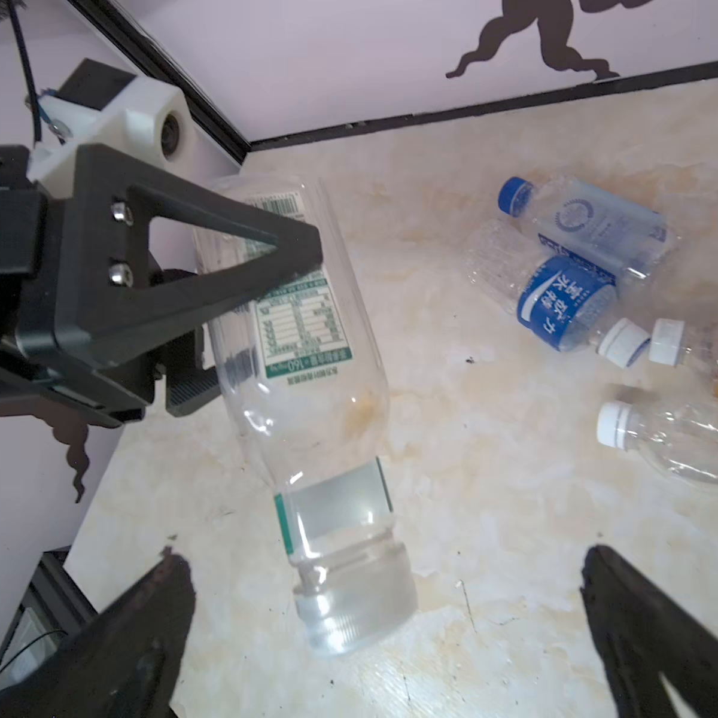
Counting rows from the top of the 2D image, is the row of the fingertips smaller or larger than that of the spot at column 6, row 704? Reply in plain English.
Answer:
The row number is smaller for the fingertips.
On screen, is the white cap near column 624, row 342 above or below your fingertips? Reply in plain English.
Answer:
The white cap near column 624, row 342 appears above the fingertips in the picture.
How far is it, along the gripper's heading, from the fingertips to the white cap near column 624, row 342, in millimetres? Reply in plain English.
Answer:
194 mm.
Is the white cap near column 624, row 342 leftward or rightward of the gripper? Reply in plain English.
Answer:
Right, that's it.
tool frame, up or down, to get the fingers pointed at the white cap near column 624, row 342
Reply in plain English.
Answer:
Move the gripper down.
